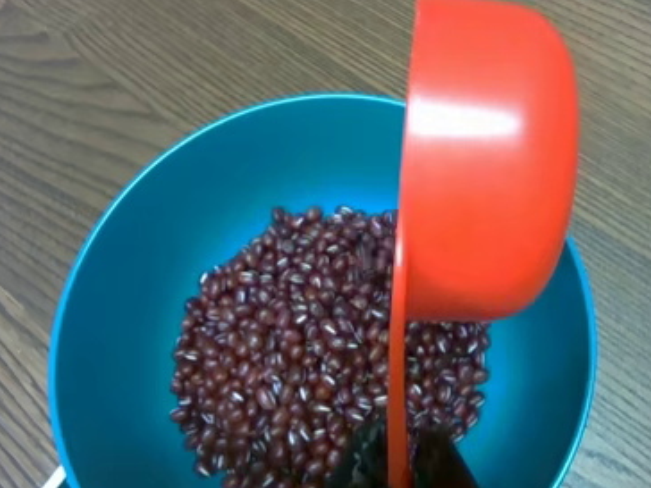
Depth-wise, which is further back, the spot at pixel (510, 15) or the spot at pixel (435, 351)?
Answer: the spot at pixel (435, 351)
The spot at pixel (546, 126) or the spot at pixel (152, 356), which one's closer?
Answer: the spot at pixel (546, 126)
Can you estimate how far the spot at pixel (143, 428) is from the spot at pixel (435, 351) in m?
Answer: 0.107 m
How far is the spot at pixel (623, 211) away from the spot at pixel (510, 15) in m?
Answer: 0.223 m
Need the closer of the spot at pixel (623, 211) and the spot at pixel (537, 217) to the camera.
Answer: the spot at pixel (537, 217)
